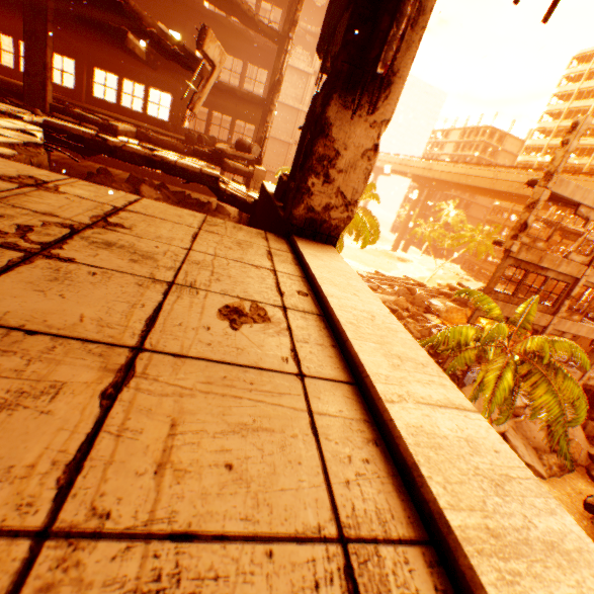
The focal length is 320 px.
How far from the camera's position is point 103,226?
1943 mm

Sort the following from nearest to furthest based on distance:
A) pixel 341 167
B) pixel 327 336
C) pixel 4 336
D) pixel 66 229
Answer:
pixel 4 336, pixel 327 336, pixel 66 229, pixel 341 167

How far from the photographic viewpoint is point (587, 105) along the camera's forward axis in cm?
5339

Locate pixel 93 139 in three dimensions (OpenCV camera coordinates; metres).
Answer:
(-4.33, -3.35, 6.93)

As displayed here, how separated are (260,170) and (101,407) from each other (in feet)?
41.1

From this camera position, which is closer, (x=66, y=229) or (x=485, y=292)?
(x=66, y=229)

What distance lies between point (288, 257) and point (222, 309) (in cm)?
121

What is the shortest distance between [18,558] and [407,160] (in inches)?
3239

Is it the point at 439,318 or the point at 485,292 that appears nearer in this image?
the point at 485,292

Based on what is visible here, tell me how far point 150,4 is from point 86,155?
44.4 ft

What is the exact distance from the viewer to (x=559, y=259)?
1630 cm

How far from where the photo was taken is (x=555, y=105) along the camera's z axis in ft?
194

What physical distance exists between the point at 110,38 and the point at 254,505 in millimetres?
14593

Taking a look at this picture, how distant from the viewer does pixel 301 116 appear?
32127mm

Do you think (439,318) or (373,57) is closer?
(373,57)

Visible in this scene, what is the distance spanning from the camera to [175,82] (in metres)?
18.6

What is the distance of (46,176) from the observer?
8.29ft

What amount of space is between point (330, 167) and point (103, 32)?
1172 cm

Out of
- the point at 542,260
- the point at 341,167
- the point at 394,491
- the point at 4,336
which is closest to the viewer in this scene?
the point at 394,491

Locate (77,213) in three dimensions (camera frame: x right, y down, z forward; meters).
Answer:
(-1.35, -0.52, 2.01)

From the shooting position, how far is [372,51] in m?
2.33

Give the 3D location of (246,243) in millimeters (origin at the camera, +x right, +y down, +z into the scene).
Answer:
(-402, -425, 2572)

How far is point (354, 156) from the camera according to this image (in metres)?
2.82
